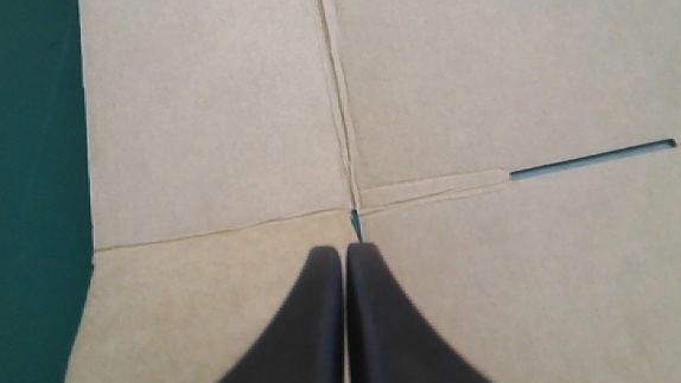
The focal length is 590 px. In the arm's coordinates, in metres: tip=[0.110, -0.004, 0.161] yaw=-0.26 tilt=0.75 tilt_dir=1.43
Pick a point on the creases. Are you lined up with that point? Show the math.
Creases: at (354, 205)
Going straight down, the gripper lands at: (372, 318)
Offset right in the picture ≈ -0.004 m
Offset up in the picture ≈ 0.039 m
Picture right, in the arm's axes = (cos(yaw), sin(yaw)) = (cos(-0.26), sin(-0.26)) = (0.966, -0.257)
Picture up, in the arm's axes = (-sin(yaw), cos(yaw)) = (0.257, 0.966)
Move = offset right · picture right + offset up · picture up = -0.004 · (0.966, -0.257) + 0.039 · (0.257, 0.966) = (0.006, 0.039) m
New position = tip + move = (0.110, -0.004) + (0.006, 0.039) = (0.116, 0.035) m
Length of the move = √(0.006² + 0.039²) = 0.039 m
Lined up (within 0.02 m)? 0.039 ≥ 0.02, so no
